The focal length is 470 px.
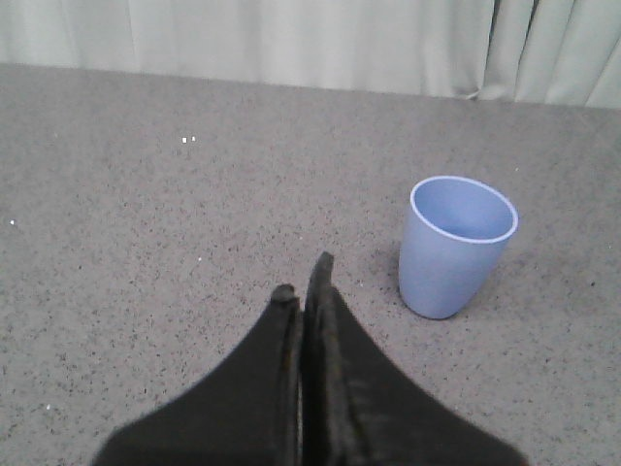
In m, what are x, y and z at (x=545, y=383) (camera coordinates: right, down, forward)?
(0.179, 0.132, 0.367)

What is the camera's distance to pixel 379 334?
1.278 ft

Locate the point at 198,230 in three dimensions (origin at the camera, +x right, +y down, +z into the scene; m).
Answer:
(-0.110, 0.019, 0.465)

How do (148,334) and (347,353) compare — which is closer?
(347,353)

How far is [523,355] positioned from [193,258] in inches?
11.51

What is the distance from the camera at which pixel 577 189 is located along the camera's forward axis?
1.893 ft

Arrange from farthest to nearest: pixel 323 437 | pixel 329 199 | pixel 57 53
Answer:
pixel 57 53
pixel 329 199
pixel 323 437

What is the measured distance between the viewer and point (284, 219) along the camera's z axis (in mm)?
488

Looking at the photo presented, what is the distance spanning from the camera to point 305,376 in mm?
104

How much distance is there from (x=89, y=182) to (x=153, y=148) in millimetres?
88

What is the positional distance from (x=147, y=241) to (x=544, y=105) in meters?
0.634

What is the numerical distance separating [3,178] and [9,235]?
9.5 cm

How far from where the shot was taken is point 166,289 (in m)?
0.406

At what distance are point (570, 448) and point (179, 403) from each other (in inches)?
13.97

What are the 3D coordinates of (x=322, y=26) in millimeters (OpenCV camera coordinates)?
(16, -264, 682)

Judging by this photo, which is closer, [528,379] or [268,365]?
[268,365]

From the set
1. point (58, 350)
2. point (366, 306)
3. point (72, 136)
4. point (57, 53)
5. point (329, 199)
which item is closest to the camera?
point (58, 350)

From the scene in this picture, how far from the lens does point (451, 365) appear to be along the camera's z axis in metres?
0.373

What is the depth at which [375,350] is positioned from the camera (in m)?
0.089

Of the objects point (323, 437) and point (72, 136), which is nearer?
point (323, 437)

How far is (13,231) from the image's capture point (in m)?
0.443

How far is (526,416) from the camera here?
0.346 metres

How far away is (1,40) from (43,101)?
0.145 m
